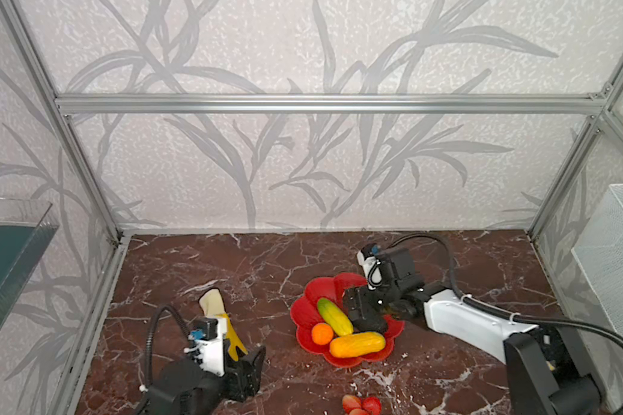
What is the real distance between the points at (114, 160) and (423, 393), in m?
0.912
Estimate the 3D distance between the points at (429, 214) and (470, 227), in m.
0.126
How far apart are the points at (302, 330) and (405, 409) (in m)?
0.274
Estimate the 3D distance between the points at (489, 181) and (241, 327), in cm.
74.7
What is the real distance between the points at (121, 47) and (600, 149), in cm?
107.3
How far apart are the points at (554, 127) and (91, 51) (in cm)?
103.0
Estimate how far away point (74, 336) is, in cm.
107.4
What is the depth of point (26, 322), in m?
0.905
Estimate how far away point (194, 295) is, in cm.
109.6
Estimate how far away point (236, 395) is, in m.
0.707
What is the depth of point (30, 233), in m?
0.721
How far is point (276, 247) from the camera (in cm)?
121.2
